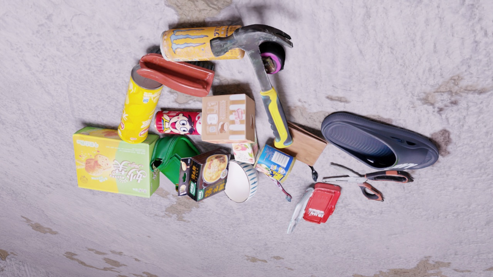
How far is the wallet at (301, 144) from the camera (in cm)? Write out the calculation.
Opposite edges: (287, 123), (326, 144)
Physical span parallel to the image plane ≈ 10.5 cm
Apparent span = √((326 - 287)² + (144 - 123)²) = 44 px
Focal length ≈ 350 px
Depth = focal length × physical span / apparent span = 350 × 10.5 / 44 = 83.5 cm
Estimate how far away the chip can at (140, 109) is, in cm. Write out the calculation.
Opposite edges: (139, 65), (122, 139)
Physical span parallel to the image plane ≈ 17.1 cm
Apparent span = √((139 - 122)² + (139 - 65)²) = 76 px
Depth = focal length × physical span / apparent span = 350 × 17.1 / 76 = 78.8 cm
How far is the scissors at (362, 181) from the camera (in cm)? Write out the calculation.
Opposite edges: (331, 166), (410, 175)
Physical span parallel to the image plane ≈ 20.7 cm
Apparent span = √((410 - 331)² + (175 - 166)²) = 80 px
Depth = focal length × physical span / apparent span = 350 × 20.7 / 80 = 90.6 cm
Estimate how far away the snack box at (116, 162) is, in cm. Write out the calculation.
Opposite edges: (76, 170), (159, 170)
Physical span parallel to the image plane ≈ 22.0 cm
Apparent span = 159 - 76 = 83 px
Depth = focal length × physical span / apparent span = 350 × 22.0 / 83 = 92.8 cm
